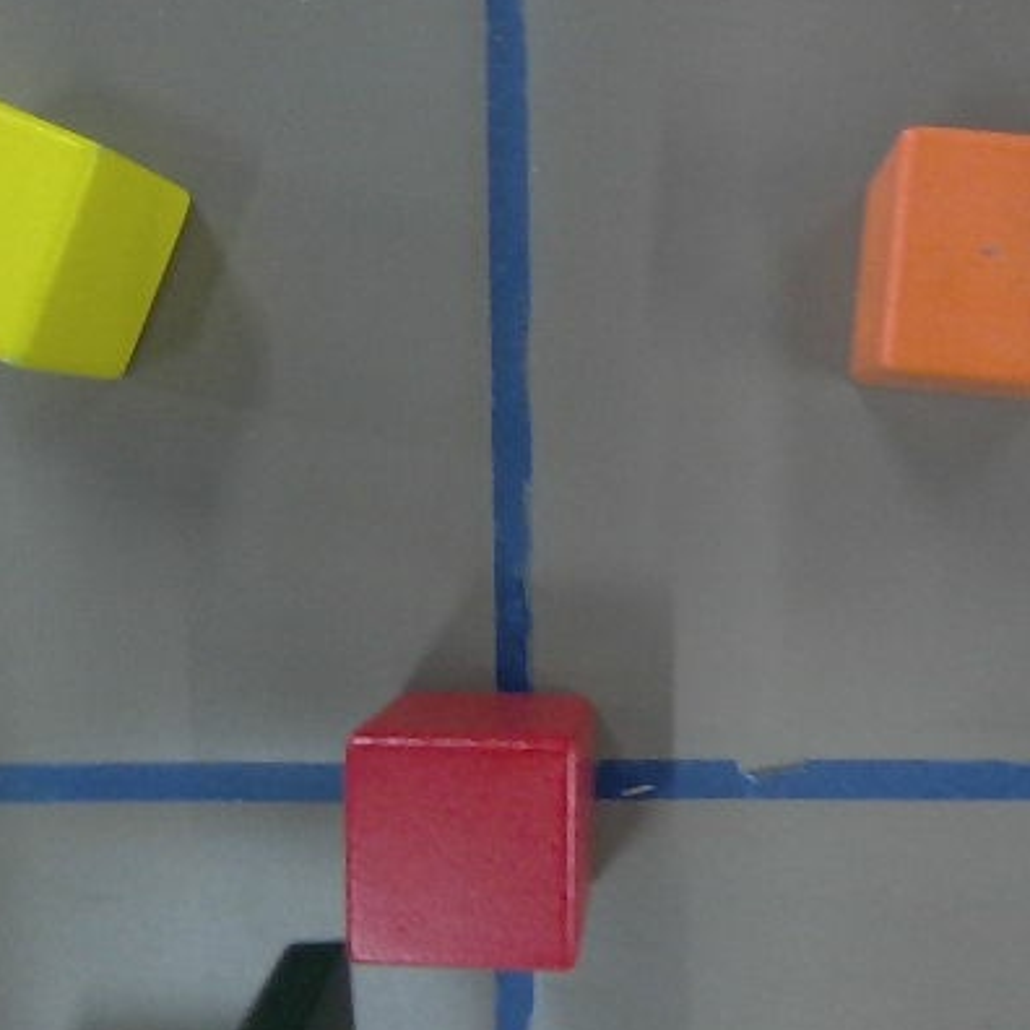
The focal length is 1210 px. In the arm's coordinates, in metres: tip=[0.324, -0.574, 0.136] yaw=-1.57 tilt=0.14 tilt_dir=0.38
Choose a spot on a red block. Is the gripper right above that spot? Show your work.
Red block: at (466, 828)
Where the gripper would land: (702, 771)
Offset right in the image ~ -0.049 m
Offset up in the image ~ -0.002 m
Image right, in the arm's axes = (cos(yaw), sin(yaw)) = (cos(-1.57), sin(-1.57)) = (0.001, -1.000)
Image up, in the arm's axes = (-sin(yaw), cos(yaw)) = (1.000, 0.001)
Move = offset right * image right + offset up * image up = -0.049 * (0.001, -1.000) + (-0.002) * (1.000, 0.001) = (-0.002, 0.049) m
Target = tip + move = (0.324, -0.574) + (-0.002, 0.049) = (0.322, -0.525) m
Distance to move = sqrt((-0.002)**2 + 0.049**2) = 0.049 m
Lined up (within 0.02 m)? 0.049 >= 0.02, so no
